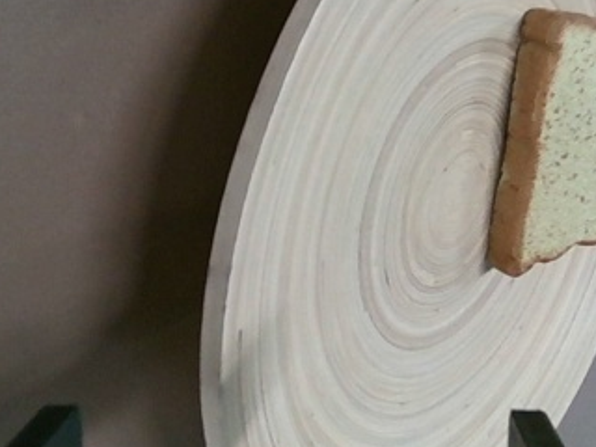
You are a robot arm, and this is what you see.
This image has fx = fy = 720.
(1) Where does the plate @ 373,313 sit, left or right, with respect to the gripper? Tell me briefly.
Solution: Going by the photo, right.
